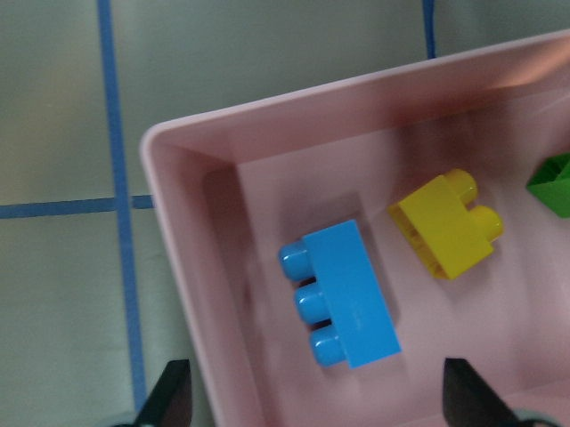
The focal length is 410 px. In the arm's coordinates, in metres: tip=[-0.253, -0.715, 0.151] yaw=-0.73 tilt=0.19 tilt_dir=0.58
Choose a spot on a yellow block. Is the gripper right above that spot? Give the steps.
Yellow block: pixel (446, 225)
Spot straight below the gripper: (299, 311)
Error right in the picture ≈ 0.102 m
Error up in the picture ≈ 0.056 m
Picture right, in the arm's axes = (cos(yaw), sin(yaw)) = (cos(-0.73), sin(-0.73)) = (0.745, -0.667)
Picture up, in the arm's axes = (-sin(yaw), cos(yaw)) = (0.667, 0.745)
Move = error right × picture right + error up × picture up = 0.102 × (0.745, -0.667) + 0.056 × (0.667, 0.745) = (0.113, -0.026) m
New position = tip + move = (-0.253, -0.715) + (0.113, -0.026) = (-0.140, -0.741) m
Length of the move = √(0.113² + (-0.026)²) = 0.116 m
Lined up (within 0.02 m)? 0.116 ≥ 0.02, so no
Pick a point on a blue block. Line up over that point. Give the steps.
Blue block: pixel (348, 306)
Spot straight below the gripper: (299, 311)
Error right in the picture ≈ 0.033 m
Error up in the picture ≈ 0.003 m
Picture right, in the arm's axes = (cos(yaw), sin(yaw)) = (cos(-0.73), sin(-0.73)) = (0.745, -0.667)
Picture up, in the arm's axes = (-sin(yaw), cos(yaw)) = (0.667, 0.745)
Move = error right × picture right + error up × picture up = 0.033 × (0.745, -0.667) + 0.003 × (0.667, 0.745) = (0.027, -0.020) m
New position = tip + move = (-0.253, -0.715) + (0.027, -0.020) = (-0.226, -0.735) m
Length of the move = √(0.027² + (-0.020)²) = 0.034 m
Lined up before moving (within 0.02 m)? 0.034 ≥ 0.02, so no
